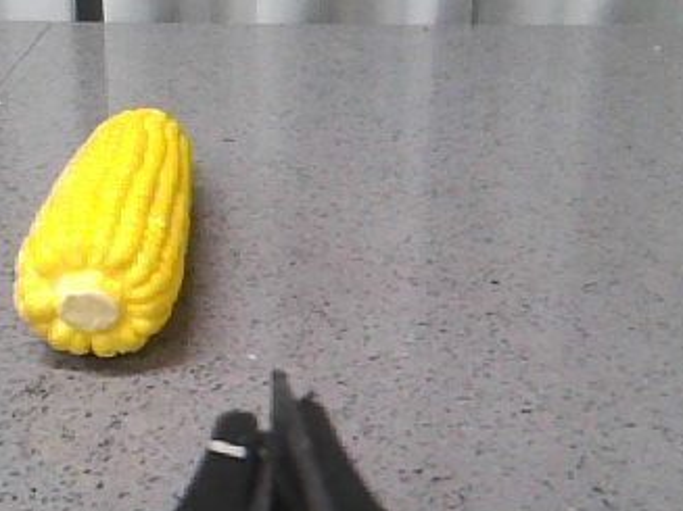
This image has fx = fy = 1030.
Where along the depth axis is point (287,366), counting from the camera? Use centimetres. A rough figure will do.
32 centimetres.
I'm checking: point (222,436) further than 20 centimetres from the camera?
No.
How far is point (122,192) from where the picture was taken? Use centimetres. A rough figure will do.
33 centimetres.
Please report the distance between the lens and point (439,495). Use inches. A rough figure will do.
11 inches.
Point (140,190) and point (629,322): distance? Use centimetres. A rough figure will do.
17 centimetres.
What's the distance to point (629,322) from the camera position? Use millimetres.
357 millimetres.
